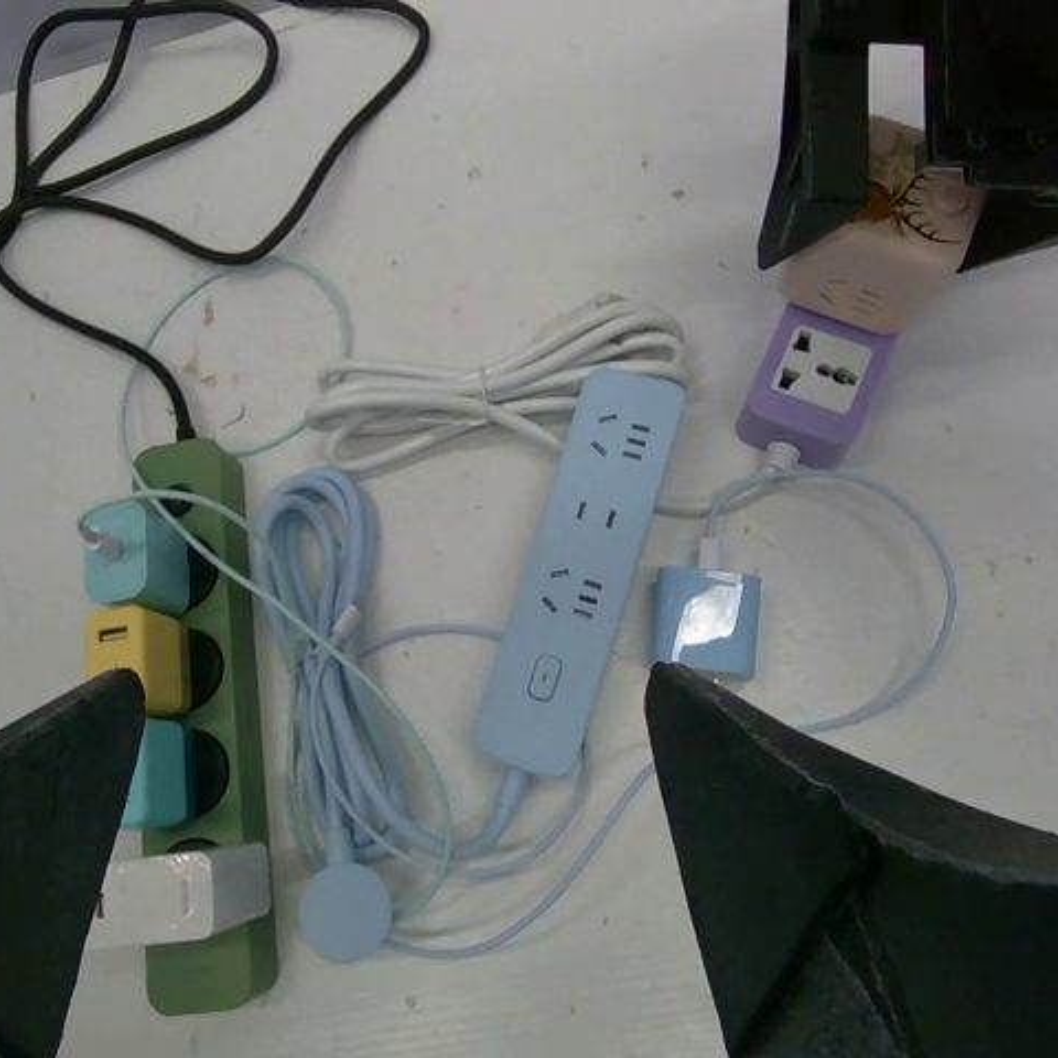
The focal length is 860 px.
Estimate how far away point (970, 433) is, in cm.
38.1
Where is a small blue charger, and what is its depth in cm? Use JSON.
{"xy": [710, 624], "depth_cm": 34.9}
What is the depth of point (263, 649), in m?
0.404
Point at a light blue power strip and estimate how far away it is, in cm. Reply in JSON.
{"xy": [585, 574], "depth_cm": 35.6}
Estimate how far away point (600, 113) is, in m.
0.461
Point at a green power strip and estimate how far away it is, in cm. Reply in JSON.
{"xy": [239, 688], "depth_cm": 38.0}
